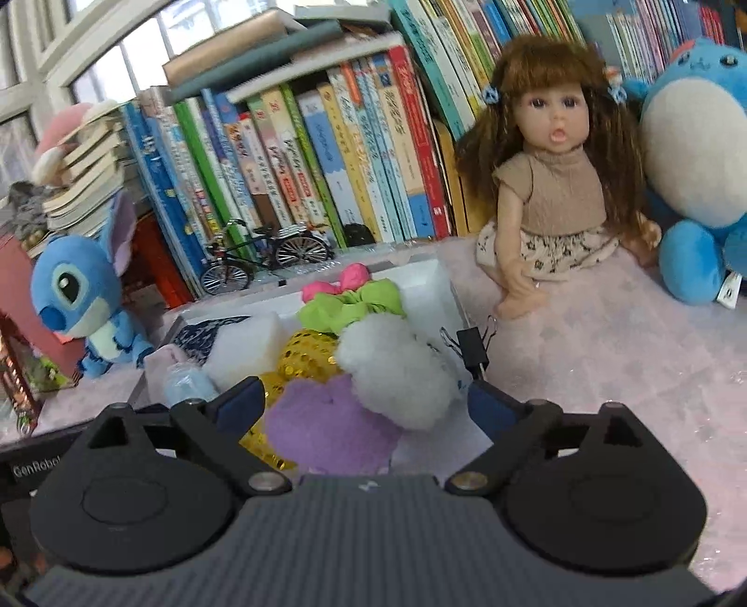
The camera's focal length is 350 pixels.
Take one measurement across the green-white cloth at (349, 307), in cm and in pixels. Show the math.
True size: about 8.5 cm
Edge pixels: (300, 321), (399, 294)
Apparent size = sqrt((399 - 300)^2 + (321 - 294)^2) = 103 px
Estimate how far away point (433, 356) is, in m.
0.205
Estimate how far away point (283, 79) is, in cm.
31.7
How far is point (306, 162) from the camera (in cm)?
38.7
